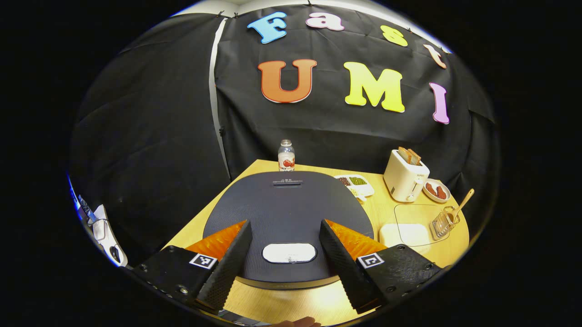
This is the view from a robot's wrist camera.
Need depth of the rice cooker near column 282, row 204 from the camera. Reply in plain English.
Along the camera's viewing axis, the rice cooker near column 282, row 204 is 197 millimeters out.
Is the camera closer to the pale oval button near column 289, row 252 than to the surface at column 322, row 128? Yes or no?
Yes
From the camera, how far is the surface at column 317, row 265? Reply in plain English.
The camera sees the surface at column 317, row 265 at a depth of 107 millimeters.
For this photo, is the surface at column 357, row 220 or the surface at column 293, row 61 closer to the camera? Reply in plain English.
Of the surface at column 293, row 61 and the surface at column 357, row 220, the one nearer the lens is the surface at column 357, row 220.
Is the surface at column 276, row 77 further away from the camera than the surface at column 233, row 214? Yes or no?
Yes
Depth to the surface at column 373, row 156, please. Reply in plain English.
The camera is separated from the surface at column 373, row 156 by 652 millimeters.
